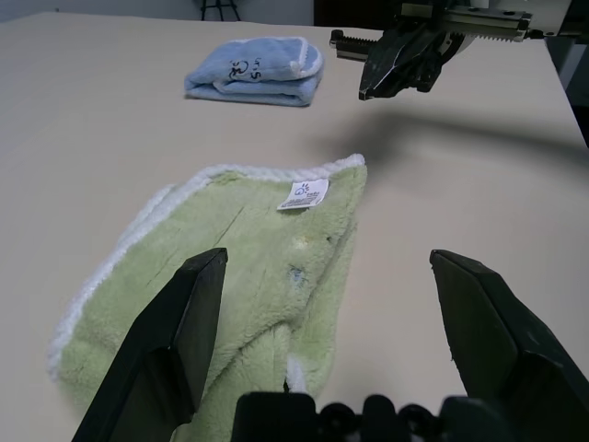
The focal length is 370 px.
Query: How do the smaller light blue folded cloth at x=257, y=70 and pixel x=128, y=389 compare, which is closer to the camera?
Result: pixel x=128, y=389
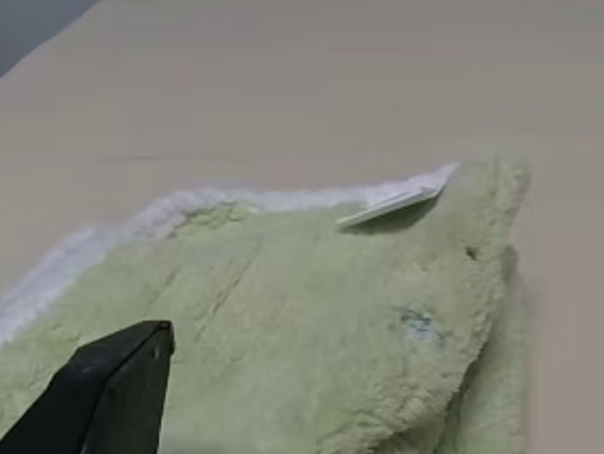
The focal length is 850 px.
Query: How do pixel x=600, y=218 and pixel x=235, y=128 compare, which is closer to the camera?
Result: pixel x=600, y=218
